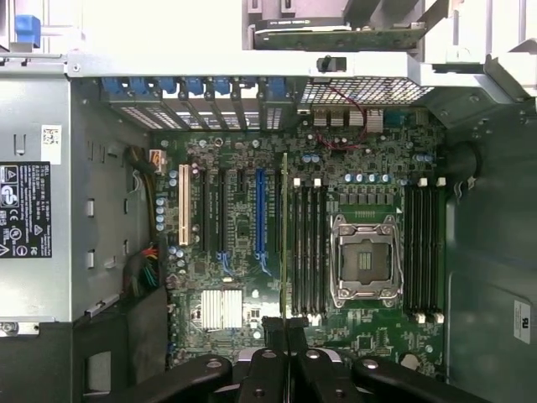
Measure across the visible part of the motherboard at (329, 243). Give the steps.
Actual size ≈ 30.1 cm
Edges: (168, 246), (442, 241)
Apparent size = √((442 - 168)² + (246 - 241)²) = 274 px
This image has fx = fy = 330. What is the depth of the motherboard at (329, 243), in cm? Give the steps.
Depth = focal length × actual size / apparent size = 330 × 30.1 / 274 = 36.3 cm
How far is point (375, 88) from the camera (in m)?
0.275
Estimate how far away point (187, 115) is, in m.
0.300
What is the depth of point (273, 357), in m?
0.099
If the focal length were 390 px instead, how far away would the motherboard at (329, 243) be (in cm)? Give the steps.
Depth = focal length × actual size / apparent size = 390 × 30.1 / 274 = 42.8 cm
